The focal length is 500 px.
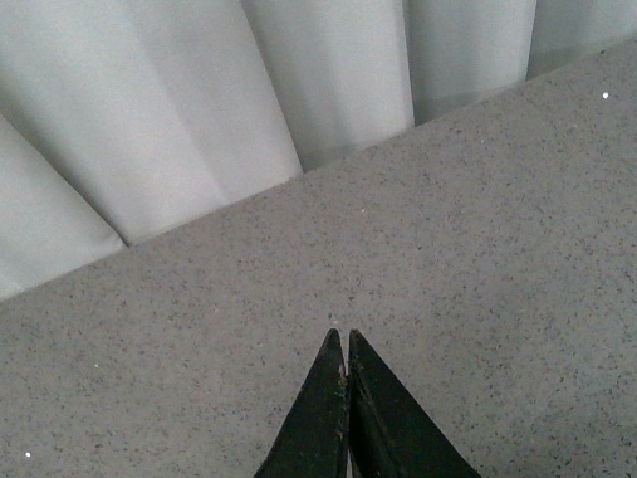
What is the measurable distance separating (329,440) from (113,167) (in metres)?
0.36

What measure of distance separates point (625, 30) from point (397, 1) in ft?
0.82

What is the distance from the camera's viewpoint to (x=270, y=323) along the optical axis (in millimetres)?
355

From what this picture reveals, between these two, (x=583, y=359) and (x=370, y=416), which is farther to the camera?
(x=583, y=359)

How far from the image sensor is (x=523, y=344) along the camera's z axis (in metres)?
0.31

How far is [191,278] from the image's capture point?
39.0 cm

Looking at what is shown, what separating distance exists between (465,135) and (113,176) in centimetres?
28.6

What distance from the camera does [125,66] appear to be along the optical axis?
306 millimetres

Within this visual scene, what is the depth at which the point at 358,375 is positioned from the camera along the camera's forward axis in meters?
0.08

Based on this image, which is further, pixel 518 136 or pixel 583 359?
pixel 518 136

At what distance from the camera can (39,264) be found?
40.2 centimetres

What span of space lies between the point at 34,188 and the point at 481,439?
0.34 meters

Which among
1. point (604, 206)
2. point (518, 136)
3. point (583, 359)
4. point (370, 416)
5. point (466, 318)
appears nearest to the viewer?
point (370, 416)

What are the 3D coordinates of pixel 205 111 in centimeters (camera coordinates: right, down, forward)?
(-8.0, -9.0, 34.7)

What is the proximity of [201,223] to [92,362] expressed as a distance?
0.14 m

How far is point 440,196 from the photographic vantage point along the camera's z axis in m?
0.39

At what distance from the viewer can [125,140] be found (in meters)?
0.36

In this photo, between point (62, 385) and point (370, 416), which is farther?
point (62, 385)

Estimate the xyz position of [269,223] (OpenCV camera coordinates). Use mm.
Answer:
(-40, -13, 404)

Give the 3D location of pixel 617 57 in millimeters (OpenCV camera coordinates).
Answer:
(251, -153, 430)

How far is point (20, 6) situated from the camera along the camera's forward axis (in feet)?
0.89

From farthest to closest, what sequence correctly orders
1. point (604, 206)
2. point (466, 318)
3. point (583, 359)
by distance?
point (604, 206) → point (466, 318) → point (583, 359)

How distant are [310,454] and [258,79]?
325mm
